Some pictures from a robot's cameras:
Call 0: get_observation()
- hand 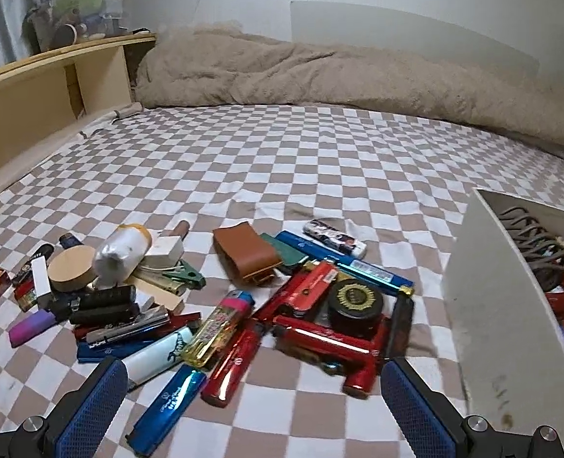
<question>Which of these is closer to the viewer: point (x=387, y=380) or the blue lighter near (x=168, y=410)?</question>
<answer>point (x=387, y=380)</answer>
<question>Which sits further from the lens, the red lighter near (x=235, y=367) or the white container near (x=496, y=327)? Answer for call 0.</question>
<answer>the red lighter</answer>
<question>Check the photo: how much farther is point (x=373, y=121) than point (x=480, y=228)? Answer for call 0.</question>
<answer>58.5 cm</answer>
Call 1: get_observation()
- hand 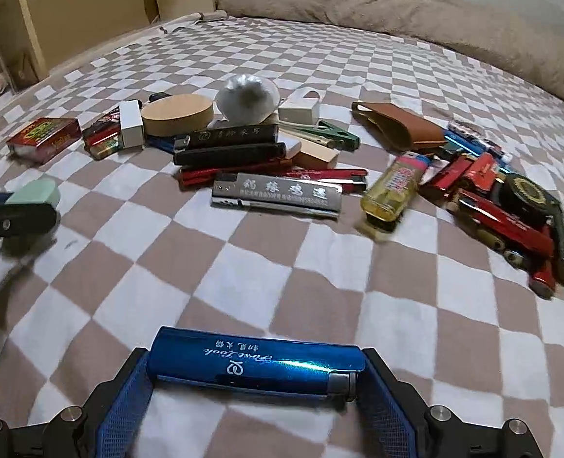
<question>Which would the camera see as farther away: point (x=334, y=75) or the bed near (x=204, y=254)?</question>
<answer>point (x=334, y=75)</answer>
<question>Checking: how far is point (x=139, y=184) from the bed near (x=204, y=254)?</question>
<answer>8.7 cm</answer>
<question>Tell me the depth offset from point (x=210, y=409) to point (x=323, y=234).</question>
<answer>7.4 cm</answer>
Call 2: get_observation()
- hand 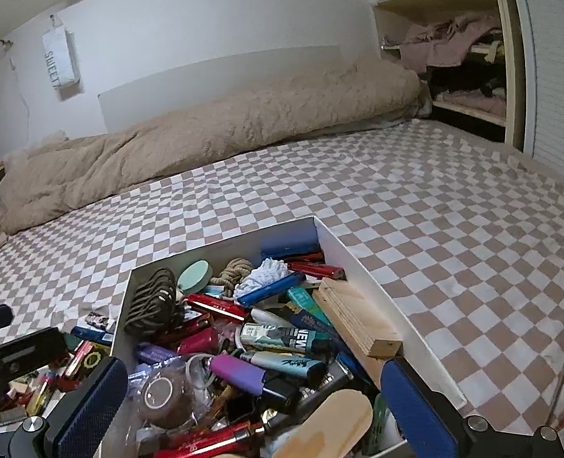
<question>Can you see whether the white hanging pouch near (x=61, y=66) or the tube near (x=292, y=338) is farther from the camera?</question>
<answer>the white hanging pouch</answer>
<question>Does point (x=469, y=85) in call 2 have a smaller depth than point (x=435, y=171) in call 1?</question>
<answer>no</answer>
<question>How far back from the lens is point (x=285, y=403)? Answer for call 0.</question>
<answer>19.0 cm</answer>
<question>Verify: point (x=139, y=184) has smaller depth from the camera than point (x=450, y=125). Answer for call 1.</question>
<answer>yes</answer>
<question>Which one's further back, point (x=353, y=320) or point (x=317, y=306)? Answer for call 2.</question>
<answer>point (x=317, y=306)</answer>
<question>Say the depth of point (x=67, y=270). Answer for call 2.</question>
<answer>61.1 cm</answer>
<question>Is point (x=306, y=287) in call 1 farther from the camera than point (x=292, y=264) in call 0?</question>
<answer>no</answer>
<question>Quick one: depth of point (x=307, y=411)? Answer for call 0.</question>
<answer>18.4 cm</answer>
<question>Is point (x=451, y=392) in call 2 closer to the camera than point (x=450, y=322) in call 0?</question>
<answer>yes</answer>
